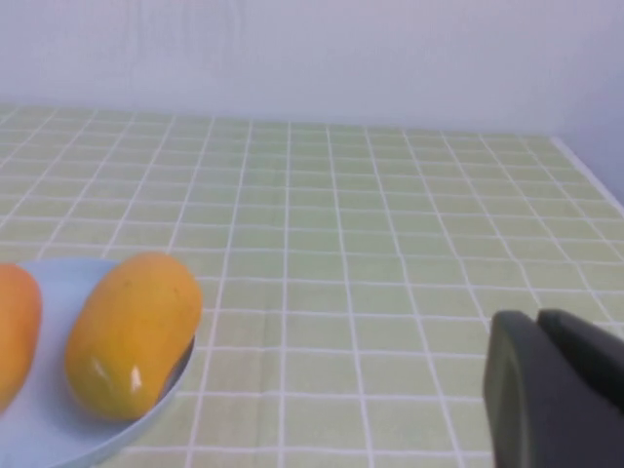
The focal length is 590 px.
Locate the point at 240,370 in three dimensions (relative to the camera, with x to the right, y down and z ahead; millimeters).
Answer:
(-44, 79, 376)

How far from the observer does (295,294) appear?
45.0 centimetres

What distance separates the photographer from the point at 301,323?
1.381ft

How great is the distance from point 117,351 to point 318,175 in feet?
1.182

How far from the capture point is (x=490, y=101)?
74.6cm

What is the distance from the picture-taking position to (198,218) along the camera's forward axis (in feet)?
1.767

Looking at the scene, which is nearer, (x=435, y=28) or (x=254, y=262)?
(x=254, y=262)

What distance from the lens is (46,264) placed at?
43.5 cm

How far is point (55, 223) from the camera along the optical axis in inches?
20.25

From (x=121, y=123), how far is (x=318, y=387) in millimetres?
482

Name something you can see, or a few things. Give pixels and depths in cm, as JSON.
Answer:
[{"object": "blue plate", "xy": [59, 424], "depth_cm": 32.9}, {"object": "mango", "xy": [135, 334], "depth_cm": 32.5}]

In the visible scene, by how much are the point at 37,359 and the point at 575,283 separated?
40.7cm

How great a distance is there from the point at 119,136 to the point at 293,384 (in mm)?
433

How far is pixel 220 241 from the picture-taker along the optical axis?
507mm

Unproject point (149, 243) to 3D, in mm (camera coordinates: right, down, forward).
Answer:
(-135, -3, 499)

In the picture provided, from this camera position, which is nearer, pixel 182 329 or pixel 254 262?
pixel 182 329

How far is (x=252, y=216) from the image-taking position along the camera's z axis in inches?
21.60

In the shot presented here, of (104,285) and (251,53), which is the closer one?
(104,285)
